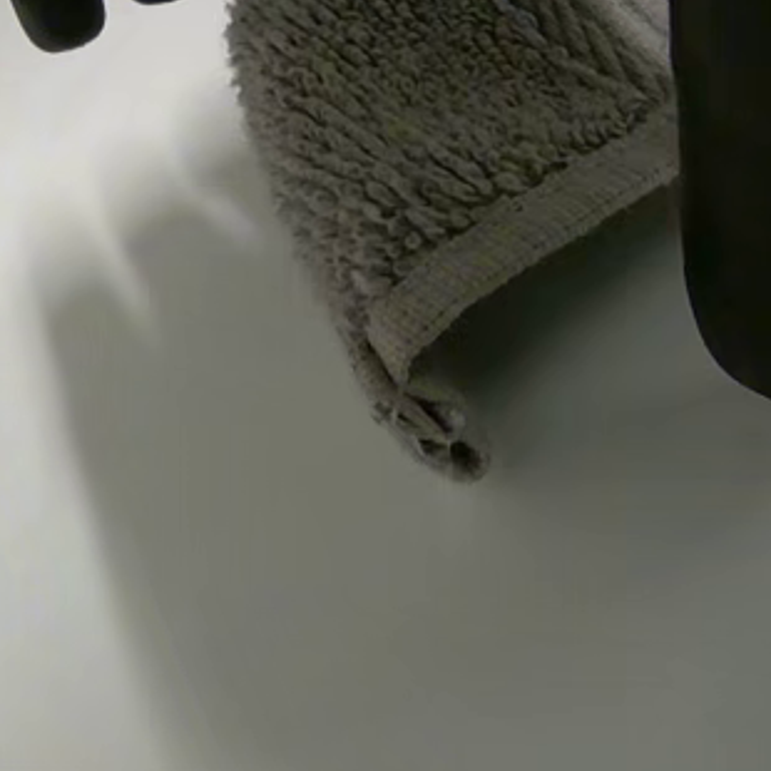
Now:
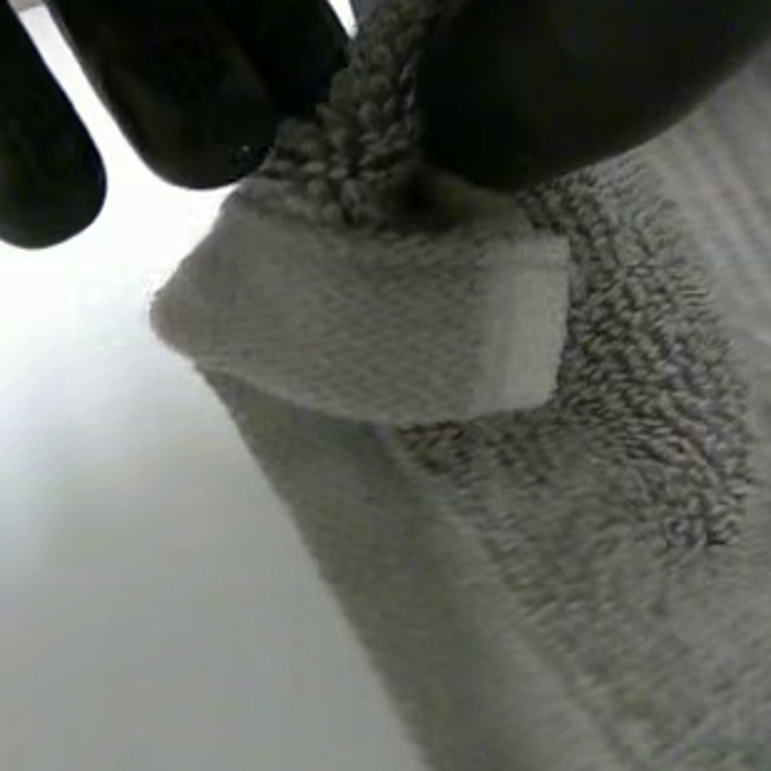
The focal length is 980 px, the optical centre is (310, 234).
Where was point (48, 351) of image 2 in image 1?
out of view
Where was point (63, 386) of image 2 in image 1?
out of view
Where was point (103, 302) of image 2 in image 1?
out of view
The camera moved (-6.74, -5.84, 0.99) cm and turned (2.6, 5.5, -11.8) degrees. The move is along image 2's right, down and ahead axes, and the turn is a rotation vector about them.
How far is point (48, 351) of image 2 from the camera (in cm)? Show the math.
In image 1: out of view, so can't triangulate
Depth ≈ 26.8 cm
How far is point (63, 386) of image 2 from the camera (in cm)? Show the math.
In image 1: out of view, so can't triangulate
Depth ≈ 25.3 cm
